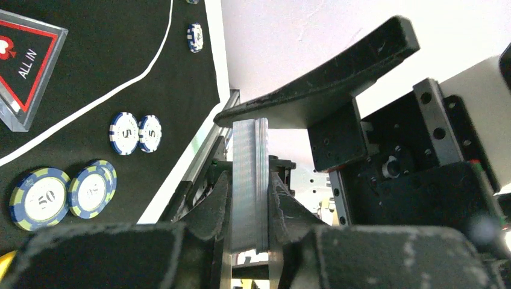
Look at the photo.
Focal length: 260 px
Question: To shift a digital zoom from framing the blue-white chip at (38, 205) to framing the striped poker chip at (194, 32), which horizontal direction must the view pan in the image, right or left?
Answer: Right.

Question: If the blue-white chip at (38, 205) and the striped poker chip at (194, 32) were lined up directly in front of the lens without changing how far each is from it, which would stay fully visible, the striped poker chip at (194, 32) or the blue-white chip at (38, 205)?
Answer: The blue-white chip.

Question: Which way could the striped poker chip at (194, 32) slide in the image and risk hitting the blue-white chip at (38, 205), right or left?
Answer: Left.

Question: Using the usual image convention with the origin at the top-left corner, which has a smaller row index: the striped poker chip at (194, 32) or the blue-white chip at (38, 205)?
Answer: The striped poker chip.

